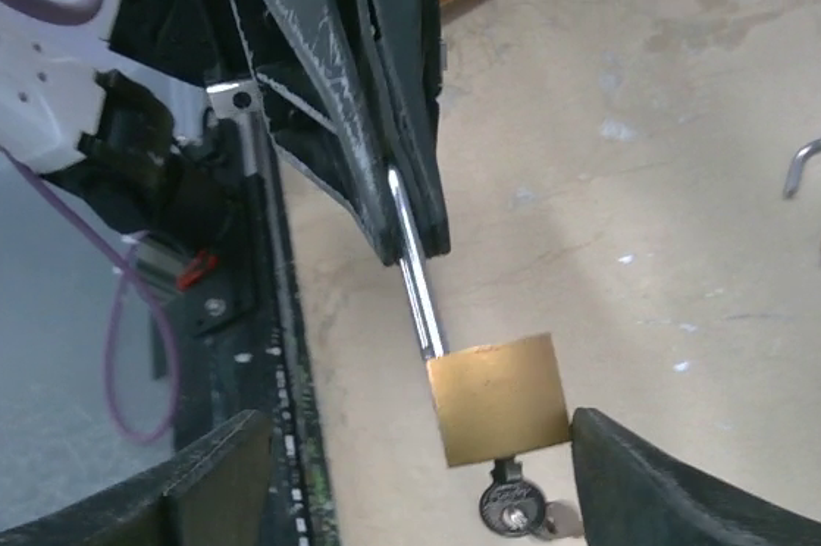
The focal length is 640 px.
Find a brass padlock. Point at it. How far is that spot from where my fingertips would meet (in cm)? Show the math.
Where the fingertips would meet: pixel (419, 420), depth ≈ 15.0 cm
Brass padlock: pixel (503, 411), depth ≈ 14.6 cm
Ahead = object depth - fingertip depth = 14.6 - 15.0 = -0.4 cm
Right of the fingertips ≈ 1.9 cm
Down from the fingertips ≈ -0.2 cm
Straight-line distance = sqrt(ahead^2 + right^2 + down^2) = sqrt((-0.4)^2 + 1.9^2 + (-0.2)^2) = 2.0 cm
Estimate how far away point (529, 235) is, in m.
0.404
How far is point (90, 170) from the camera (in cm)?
40.9
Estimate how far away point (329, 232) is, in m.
0.488
